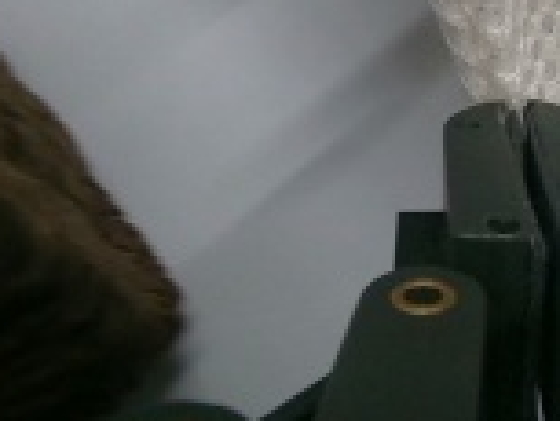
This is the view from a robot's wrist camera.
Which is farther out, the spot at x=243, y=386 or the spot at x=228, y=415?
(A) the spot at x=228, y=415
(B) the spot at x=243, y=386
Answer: (B)
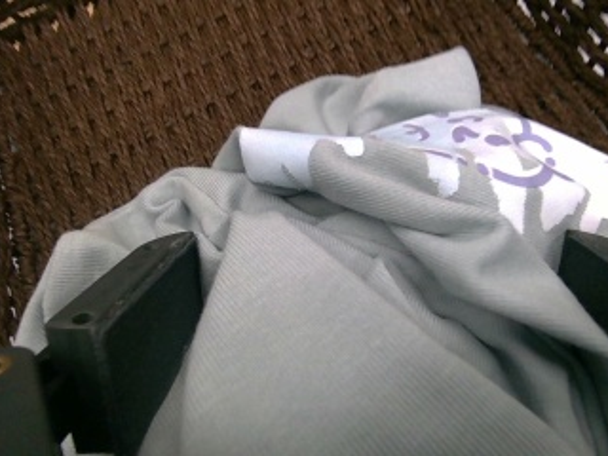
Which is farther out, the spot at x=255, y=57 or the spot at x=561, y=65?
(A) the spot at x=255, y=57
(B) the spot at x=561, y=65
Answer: (A)
